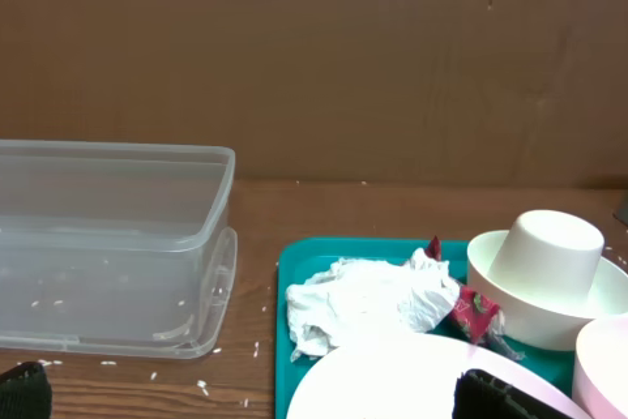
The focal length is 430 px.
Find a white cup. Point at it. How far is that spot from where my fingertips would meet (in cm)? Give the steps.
Where the fingertips would meet: pixel (250, 386), depth ≈ 9.5 cm
White cup: pixel (545, 265), depth ≈ 30.8 cm
Ahead = object depth - fingertip depth = 30.8 - 9.5 = 21.3 cm
Right of the fingertips ≈ 21.4 cm
Down from the fingertips ≈ -1.2 cm
Distance = √(ahead² + right² + down²) = √(21.3² + 21.4² + (-1.2)²) = 30.2 cm
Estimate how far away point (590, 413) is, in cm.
24.6
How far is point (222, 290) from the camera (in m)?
0.388
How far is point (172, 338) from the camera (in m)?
0.331
